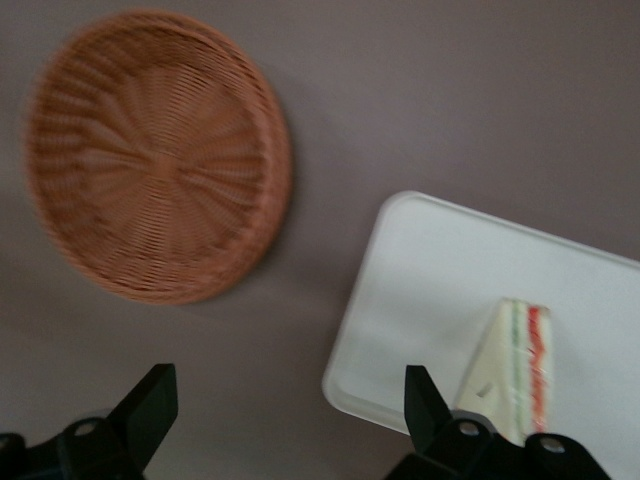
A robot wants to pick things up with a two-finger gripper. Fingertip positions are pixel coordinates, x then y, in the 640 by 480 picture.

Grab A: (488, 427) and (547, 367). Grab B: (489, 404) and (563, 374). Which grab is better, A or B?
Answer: B

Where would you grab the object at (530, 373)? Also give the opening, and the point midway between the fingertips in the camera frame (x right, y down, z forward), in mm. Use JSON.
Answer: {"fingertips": [[483, 371], [564, 399]], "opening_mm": 79, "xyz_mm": [194, 135, 372]}

